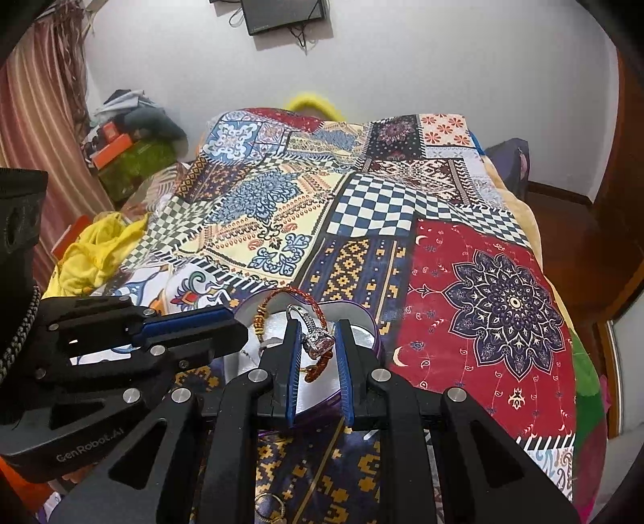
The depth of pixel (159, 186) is 0.916 m.
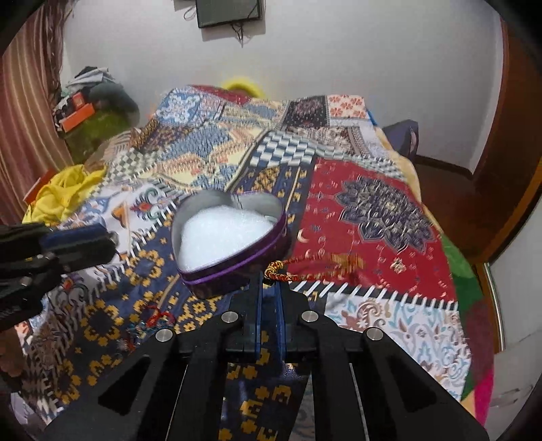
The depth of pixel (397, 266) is 0.143 m.
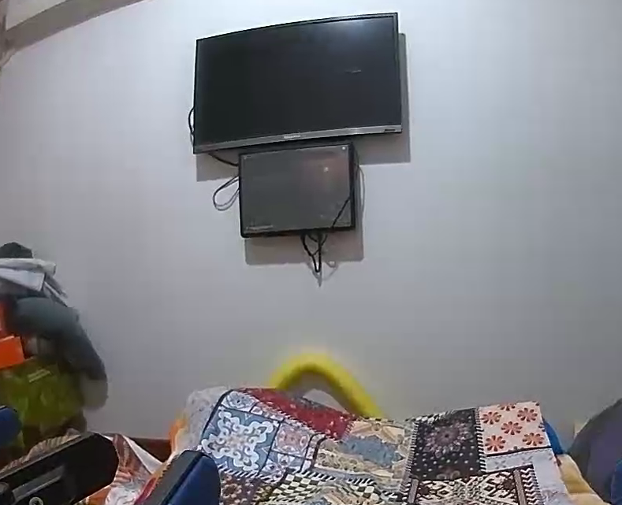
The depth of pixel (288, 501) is 0.681 m.
